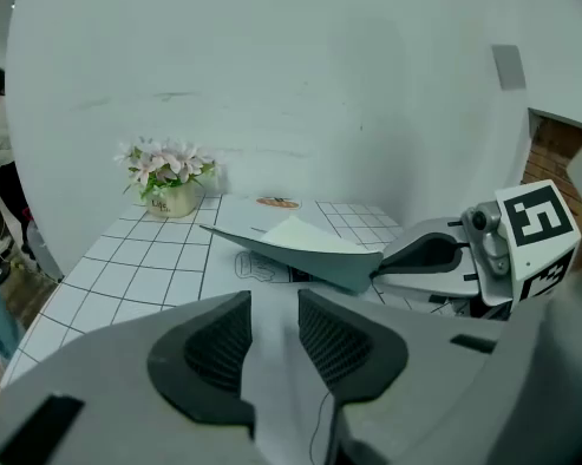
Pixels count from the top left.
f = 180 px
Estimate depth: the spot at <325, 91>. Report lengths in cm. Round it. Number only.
41
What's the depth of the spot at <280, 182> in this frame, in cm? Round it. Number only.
54
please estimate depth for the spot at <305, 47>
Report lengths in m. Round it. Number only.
0.33
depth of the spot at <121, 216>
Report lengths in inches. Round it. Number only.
13
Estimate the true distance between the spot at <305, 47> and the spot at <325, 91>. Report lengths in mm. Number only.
136
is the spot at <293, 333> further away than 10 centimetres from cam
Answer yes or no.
Yes
